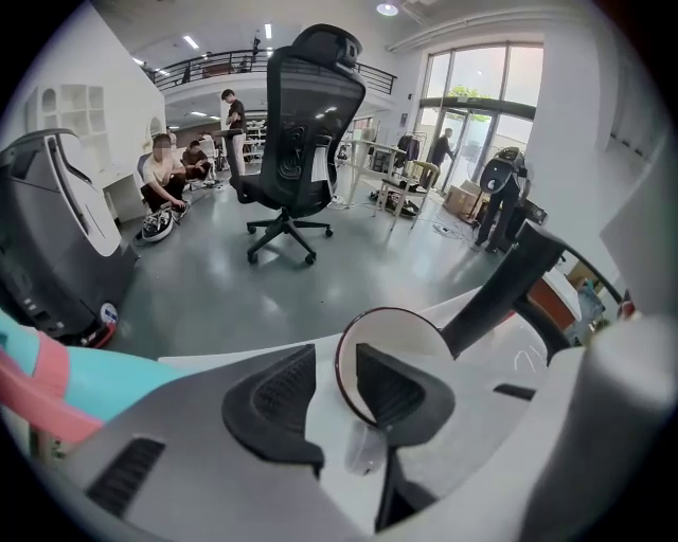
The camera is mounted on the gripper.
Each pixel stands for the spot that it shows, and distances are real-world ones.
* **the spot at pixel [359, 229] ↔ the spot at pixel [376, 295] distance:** 794 mm
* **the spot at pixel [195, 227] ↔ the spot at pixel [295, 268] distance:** 1215 mm
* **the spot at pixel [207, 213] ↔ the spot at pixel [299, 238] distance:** 1377 mm
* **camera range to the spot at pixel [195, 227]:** 1239 mm
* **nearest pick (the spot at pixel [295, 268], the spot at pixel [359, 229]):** the spot at pixel [295, 268]
